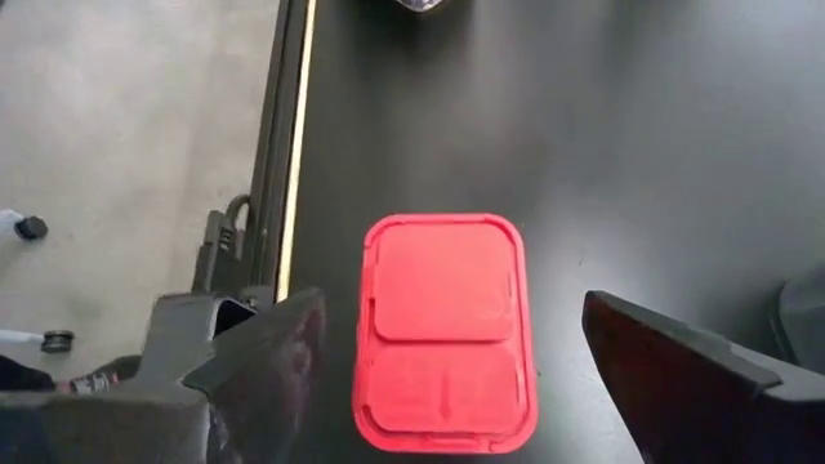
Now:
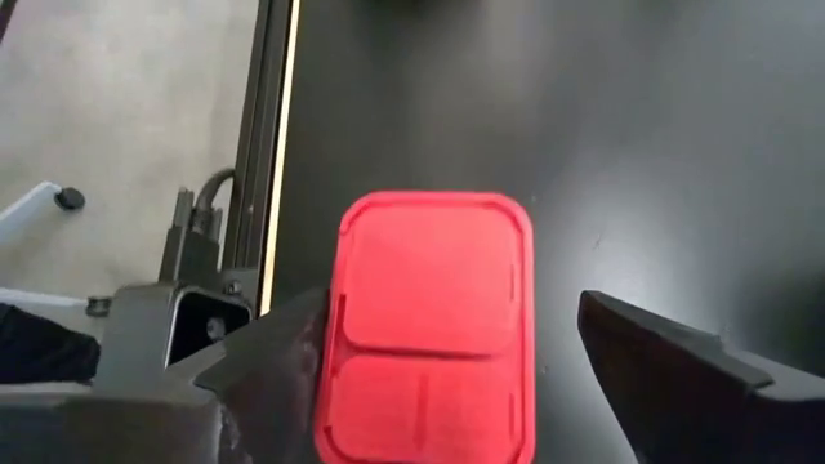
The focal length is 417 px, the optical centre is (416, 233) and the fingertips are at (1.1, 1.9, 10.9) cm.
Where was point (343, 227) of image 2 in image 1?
[367, 242]
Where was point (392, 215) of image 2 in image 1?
[410, 232]
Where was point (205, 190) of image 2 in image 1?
[228, 212]
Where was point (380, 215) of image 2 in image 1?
[400, 232]
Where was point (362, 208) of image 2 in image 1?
[384, 226]
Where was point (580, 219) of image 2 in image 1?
[563, 240]
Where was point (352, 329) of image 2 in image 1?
[383, 325]
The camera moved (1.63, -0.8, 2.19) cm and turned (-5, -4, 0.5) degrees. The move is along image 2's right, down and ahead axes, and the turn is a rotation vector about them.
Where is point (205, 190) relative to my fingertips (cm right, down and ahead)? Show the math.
Same point in image 1: (228, 212)
Lens distortion: small
Without the rotation = (228, 212) rotated by (5, 4, -0.5) degrees = (260, 178)
Shift in x = 260 - 205 = 55 px
Pixels from centre = 260 - 416 = -156 px
Depth = (focal length * move right - pixels from centre * move ahead) / shift = (417 * 1.63 - (-156) * 2.19) / 55 = (679.71 - (-341.64)) / 55 = 1021.35 / 55 = 18.6 cm
Right of the camera = (x - centre x) * depth / focal length = (205 - 416) * 18.6 / 417 = -9.4 cm
Down from the camera = (y - centre y) * depth / focal length = (190 - 233) * 18.6 / 417 = -1.9 cm
From the fingertips = (right, down, depth) - fingertips = (-9.4, -1.9, 18.6) - (1.1, 1.9, 10.9) = (-10.5, -3.8, 7.7) cm
Between the fingers? no
